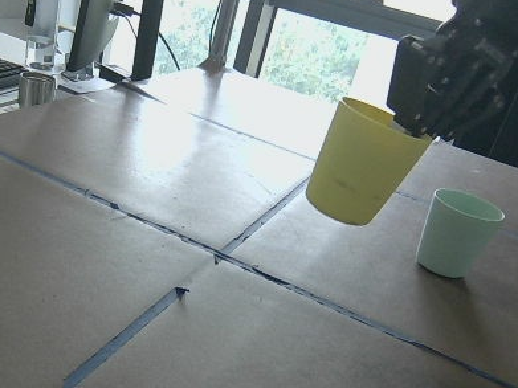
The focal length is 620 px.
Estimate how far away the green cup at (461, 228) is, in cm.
71.5
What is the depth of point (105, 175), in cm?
76.0
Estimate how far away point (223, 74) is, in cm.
136.5
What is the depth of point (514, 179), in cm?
112.0
